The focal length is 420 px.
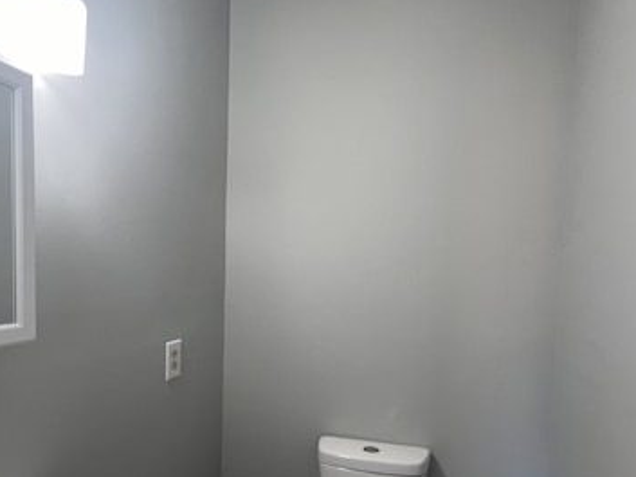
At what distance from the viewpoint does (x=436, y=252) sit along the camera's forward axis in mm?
1517

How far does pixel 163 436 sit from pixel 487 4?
5.93 ft

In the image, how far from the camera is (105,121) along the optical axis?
1150 millimetres

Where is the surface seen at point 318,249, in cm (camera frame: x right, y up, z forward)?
(-1, -6, 162)

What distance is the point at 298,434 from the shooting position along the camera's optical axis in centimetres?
157

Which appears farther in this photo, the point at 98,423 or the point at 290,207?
the point at 290,207

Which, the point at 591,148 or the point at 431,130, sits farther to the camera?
the point at 431,130

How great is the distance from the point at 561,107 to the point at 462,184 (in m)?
0.38

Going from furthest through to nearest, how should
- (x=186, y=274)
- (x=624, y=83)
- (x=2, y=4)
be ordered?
(x=186, y=274) > (x=624, y=83) > (x=2, y=4)

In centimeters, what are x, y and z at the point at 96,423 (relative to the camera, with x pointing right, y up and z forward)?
(-60, -51, 106)

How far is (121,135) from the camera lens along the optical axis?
120 centimetres

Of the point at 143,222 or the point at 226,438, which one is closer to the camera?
the point at 143,222

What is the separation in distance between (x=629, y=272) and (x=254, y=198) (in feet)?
4.04

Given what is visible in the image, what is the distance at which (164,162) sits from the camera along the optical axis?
4.53 feet

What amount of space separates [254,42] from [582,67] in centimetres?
114

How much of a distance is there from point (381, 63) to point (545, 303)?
102 centimetres

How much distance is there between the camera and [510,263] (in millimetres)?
1462

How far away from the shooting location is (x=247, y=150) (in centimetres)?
173

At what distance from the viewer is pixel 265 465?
159 cm

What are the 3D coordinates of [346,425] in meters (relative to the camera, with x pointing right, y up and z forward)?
(0.11, -0.73, 1.52)

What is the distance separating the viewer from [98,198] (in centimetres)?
111

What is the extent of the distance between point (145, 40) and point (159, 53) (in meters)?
0.06

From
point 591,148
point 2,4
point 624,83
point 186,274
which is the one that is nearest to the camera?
point 2,4
